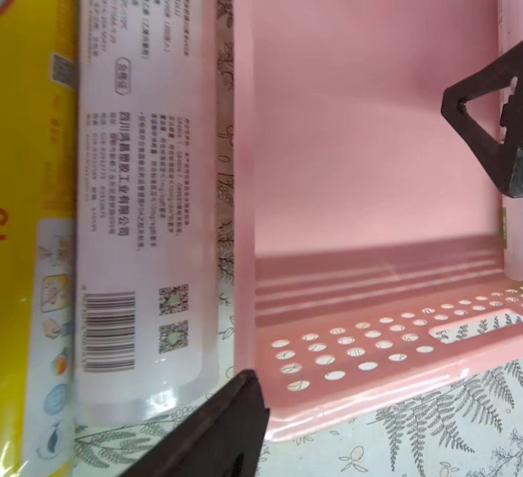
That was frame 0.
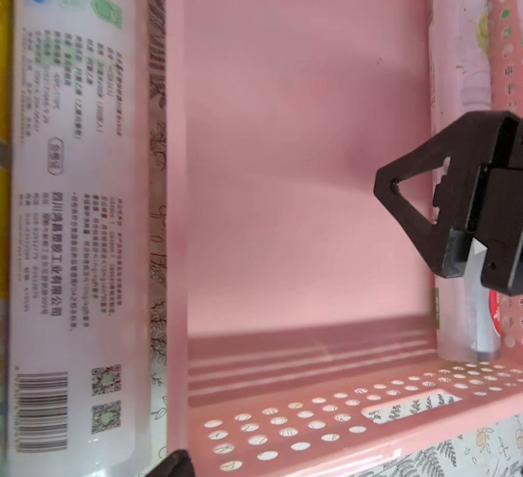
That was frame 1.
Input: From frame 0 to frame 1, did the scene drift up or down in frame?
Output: down
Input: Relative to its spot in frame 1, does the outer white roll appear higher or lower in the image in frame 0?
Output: higher
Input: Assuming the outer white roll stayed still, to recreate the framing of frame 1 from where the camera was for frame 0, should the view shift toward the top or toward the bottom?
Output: toward the top
